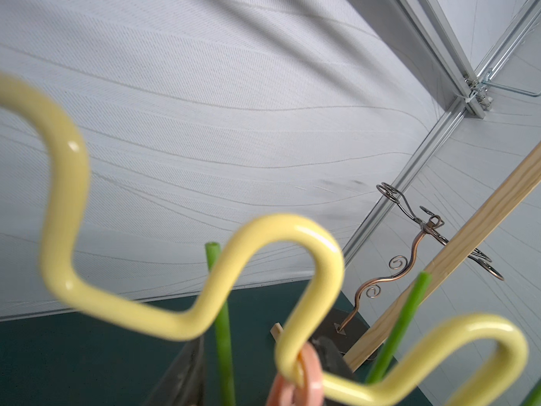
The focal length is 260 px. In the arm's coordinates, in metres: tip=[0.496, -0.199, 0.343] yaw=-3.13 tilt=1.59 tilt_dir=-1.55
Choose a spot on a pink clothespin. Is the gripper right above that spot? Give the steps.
Pink clothespin: at (310, 379)
Spot straight below the gripper: (261, 352)
Error right in the image ≈ 0.005 m
Error up in the image ≈ -0.019 m
Image right, in the arm's axes = (cos(yaw), sin(yaw)) = (cos(-3.13), sin(-3.13)) = (-1.000, -0.012)
Image up, in the arm's axes = (-sin(yaw), cos(yaw)) = (0.012, -1.000)
Move = error right * image right + error up * image up = 0.005 * (-1.000, -0.012) + (-0.019) * (0.012, -1.000) = (-0.005, 0.019) m
Target = tip + move = (0.496, -0.199) + (-0.005, 0.019) = (0.491, -0.180) m
Distance to move = sqrt((-0.005)^2 + 0.019^2) = 0.01965 m
Lined up (within 0.02 m)? 0.01965 < 0.02, so yes
